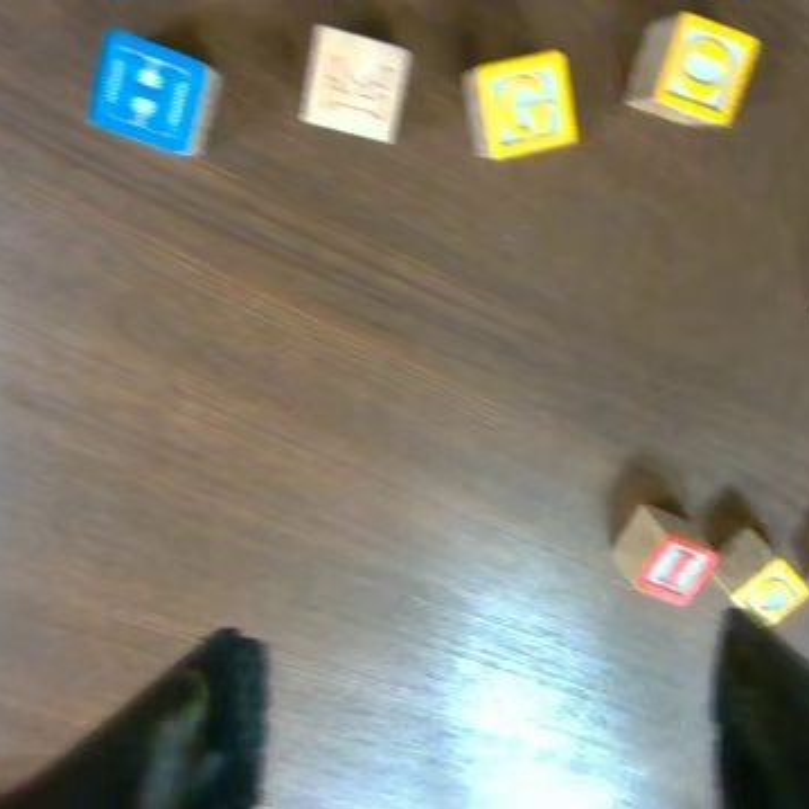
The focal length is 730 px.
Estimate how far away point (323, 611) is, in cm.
34.3
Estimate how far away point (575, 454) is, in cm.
33.5
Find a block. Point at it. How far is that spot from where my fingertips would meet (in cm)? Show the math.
Where the fingertips would meet: pixel (456, 666), depth ≈ 9.5 cm
Block: pixel (154, 91), depth ≈ 23.2 cm
Ahead = object depth - fingertip depth = 23.2 - 9.5 = 13.7 cm
Right of the fingertips ≈ -9.8 cm
Down from the fingertips ≈ -13.5 cm
Straight-line distance = √(ahead² + right² + down²) = √(13.7² + (-9.8)² + (-13.5)²) = 21.6 cm
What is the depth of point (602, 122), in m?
0.287
